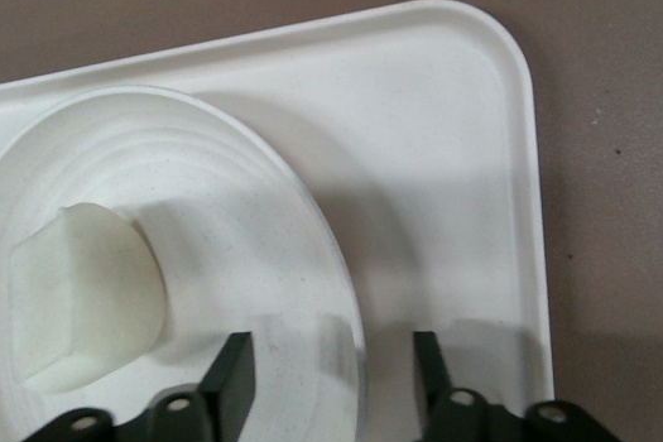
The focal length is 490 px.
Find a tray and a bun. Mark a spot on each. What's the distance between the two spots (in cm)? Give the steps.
Tray: at (462, 176), depth ≈ 16.5 cm
Bun: at (83, 296), depth ≈ 16.7 cm
Offset in the image plane ≈ 13.6 cm
Depth offset = 16.7 - 16.5 = 0.2 cm
Distance = √(offset in the image plane² + depth offset²) = √(13.6² + 0.2²) = 13.6 cm
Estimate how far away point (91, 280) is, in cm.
17.1
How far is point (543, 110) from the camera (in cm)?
16.1
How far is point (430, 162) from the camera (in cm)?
16.9
